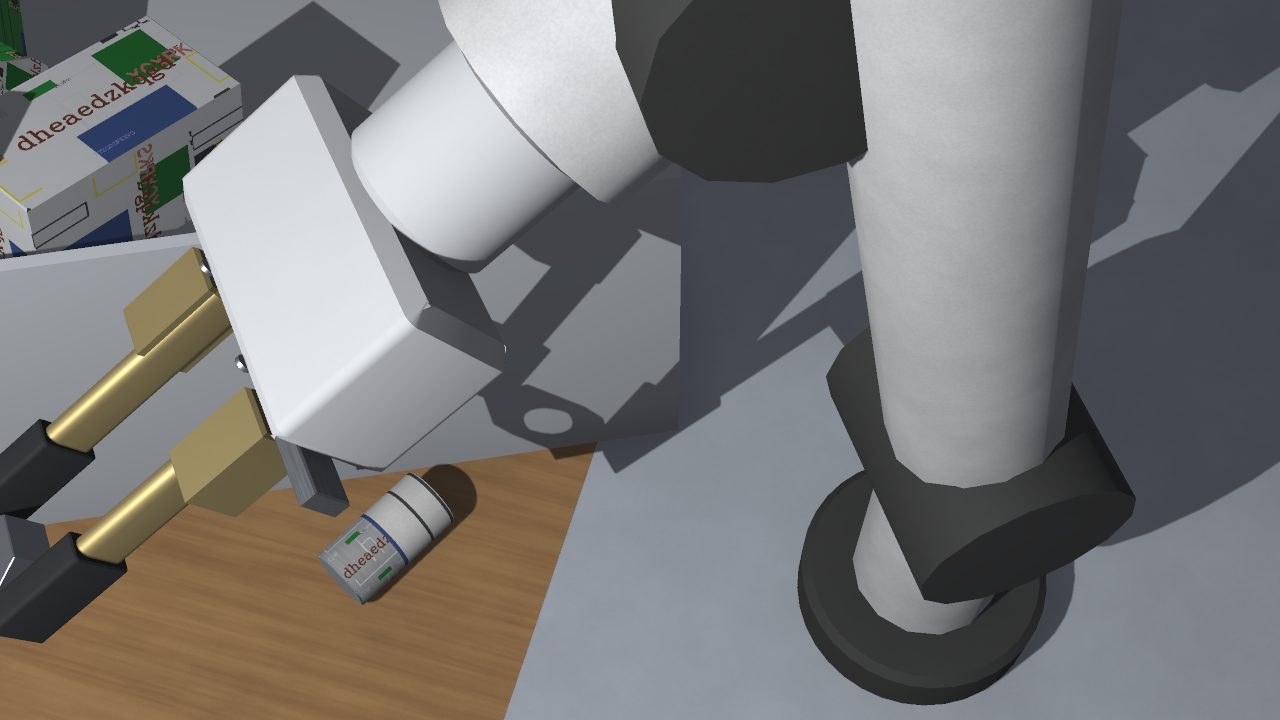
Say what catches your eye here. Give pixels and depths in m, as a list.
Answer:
- box (109,142): 0.676 m

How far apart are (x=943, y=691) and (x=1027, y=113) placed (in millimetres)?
408

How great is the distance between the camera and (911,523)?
21.65 inches

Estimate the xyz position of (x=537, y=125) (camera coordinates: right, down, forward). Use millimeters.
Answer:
(-23, -53, 333)

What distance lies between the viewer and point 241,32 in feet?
2.98

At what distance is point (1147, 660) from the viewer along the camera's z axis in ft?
2.31

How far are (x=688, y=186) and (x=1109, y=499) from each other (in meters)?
0.37

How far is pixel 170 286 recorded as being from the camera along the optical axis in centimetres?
39.8

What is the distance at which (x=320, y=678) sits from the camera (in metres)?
0.70

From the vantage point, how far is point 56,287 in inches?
22.65

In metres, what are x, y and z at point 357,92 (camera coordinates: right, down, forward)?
(-0.170, -0.161, 0.882)

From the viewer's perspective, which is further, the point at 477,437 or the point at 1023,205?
the point at 477,437

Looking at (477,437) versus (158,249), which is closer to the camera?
(158,249)

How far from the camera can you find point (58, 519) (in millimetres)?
745

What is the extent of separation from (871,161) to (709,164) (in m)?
0.05

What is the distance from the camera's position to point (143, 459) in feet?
2.31

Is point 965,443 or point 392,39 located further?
point 392,39

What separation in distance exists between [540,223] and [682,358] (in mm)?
217
